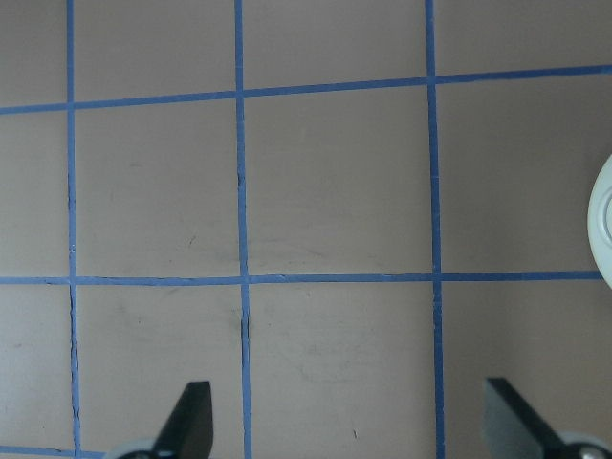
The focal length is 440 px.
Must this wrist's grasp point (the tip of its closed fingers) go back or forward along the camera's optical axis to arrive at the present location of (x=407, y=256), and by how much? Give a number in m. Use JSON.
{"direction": "forward", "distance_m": 0.379}

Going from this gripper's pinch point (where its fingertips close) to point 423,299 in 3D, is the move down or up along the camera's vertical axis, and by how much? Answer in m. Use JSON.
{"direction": "down", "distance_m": 0.028}

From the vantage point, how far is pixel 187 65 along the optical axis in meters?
0.579

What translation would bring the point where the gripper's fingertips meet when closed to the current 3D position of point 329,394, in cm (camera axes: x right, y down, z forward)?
(1.2, 14.8, 39.2)

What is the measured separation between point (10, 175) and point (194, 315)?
0.330 meters

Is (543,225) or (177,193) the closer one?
(543,225)

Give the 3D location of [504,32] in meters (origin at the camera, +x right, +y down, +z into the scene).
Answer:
(0.230, -0.234, 0.523)

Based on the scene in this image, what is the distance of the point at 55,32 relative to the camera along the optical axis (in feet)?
1.988

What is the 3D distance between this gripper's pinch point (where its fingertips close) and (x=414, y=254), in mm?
395

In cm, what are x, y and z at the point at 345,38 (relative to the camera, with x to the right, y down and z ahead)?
(4.4, -23.7, 55.0)

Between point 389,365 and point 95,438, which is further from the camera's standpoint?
point 95,438

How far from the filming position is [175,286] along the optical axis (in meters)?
0.581

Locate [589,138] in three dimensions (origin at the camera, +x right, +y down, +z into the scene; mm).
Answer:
(323, -105, 510)

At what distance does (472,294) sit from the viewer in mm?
528

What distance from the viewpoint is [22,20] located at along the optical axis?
0.613m

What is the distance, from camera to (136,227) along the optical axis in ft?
1.932

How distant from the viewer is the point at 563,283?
1.686 ft

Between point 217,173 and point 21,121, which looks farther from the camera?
point 21,121

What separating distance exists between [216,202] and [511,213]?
0.363m

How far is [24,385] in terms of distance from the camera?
24.09 inches

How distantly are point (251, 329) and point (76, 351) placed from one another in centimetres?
24.8

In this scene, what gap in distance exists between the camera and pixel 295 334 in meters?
0.558

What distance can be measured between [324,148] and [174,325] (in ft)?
0.990

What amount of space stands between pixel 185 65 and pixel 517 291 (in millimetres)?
503

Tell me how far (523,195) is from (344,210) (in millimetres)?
211
